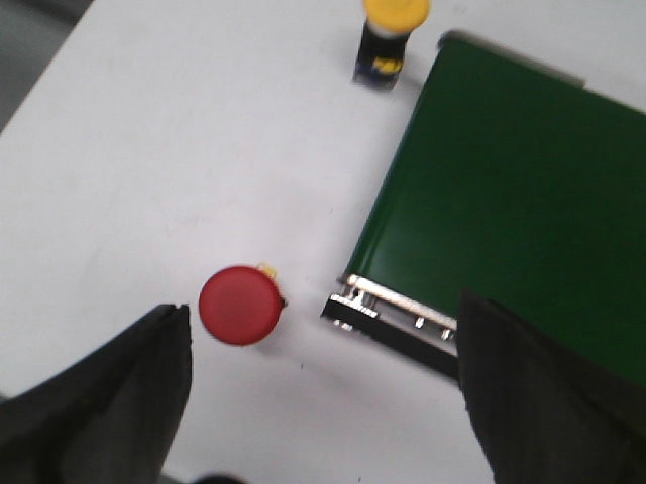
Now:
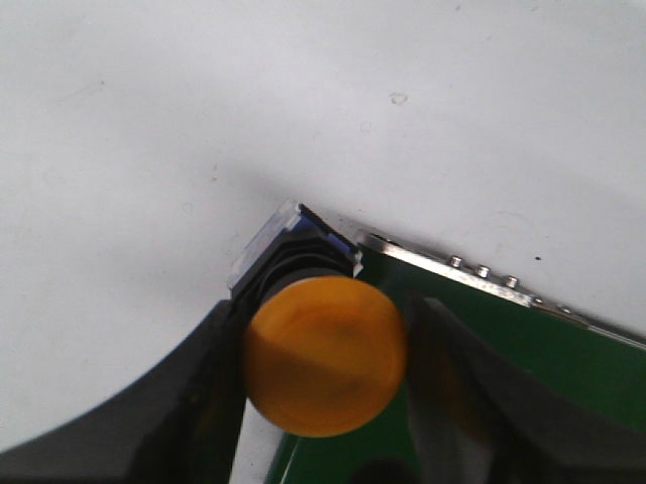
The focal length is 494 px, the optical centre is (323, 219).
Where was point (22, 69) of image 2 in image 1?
out of view
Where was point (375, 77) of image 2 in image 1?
out of view
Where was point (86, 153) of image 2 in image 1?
[241, 19]
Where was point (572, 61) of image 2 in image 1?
out of view
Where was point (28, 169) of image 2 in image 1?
[200, 26]
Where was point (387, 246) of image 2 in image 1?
[470, 29]
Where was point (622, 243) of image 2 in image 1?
out of view
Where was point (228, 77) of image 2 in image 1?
out of view
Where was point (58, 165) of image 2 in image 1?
[221, 25]
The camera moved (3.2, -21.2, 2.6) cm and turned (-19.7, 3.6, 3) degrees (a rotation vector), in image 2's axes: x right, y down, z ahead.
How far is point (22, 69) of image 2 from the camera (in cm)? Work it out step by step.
In image 1: out of view, so can't triangulate
Depth ≈ 24.2 cm
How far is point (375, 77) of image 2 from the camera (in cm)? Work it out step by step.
In image 1: out of view, so can't triangulate
Depth ≈ 26.3 cm
